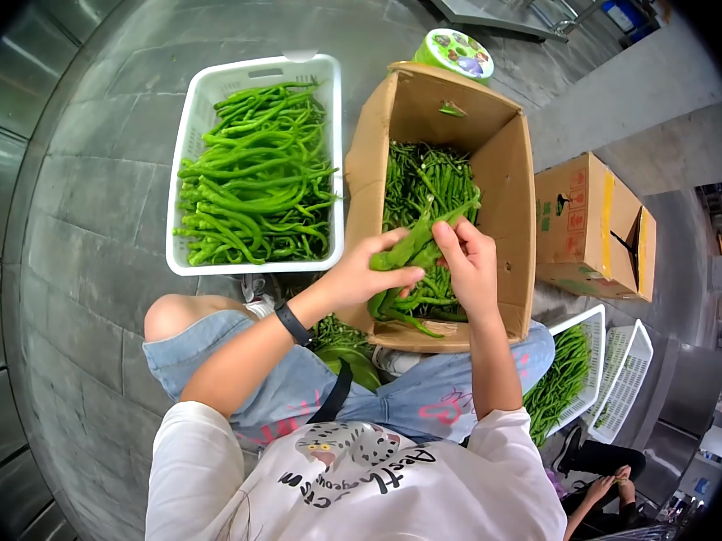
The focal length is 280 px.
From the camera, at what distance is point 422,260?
0.916ft

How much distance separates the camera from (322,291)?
28.3 centimetres

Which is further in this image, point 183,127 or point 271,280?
point 271,280

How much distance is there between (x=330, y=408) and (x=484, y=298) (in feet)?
1.048

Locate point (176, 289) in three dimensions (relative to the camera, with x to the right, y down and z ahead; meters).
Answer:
(-0.571, 0.055, 0.720)

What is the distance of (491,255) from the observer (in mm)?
257

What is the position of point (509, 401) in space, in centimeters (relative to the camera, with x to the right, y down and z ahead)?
(21.2, 18.3, 31.8)

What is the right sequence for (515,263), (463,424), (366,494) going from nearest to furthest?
(366,494) < (463,424) < (515,263)

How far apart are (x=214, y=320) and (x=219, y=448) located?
172 mm

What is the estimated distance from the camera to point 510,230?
21.97 inches

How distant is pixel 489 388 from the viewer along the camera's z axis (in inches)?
12.76

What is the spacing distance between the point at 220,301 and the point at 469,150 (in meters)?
0.741

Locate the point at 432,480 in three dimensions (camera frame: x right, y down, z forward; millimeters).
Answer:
(78, 220, 222)

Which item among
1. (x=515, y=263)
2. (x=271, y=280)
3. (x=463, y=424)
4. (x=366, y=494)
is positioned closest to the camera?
(x=366, y=494)

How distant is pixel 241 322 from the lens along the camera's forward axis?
37.1cm

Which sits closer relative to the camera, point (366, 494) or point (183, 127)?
point (366, 494)

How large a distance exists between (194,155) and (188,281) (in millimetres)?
391

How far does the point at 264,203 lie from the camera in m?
0.486

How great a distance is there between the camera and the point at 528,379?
1.488 ft

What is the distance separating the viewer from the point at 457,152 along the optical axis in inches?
29.36

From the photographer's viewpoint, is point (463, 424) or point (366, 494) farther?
point (463, 424)

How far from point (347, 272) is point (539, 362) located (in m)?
0.456

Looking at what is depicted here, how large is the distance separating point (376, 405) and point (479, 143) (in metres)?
0.690
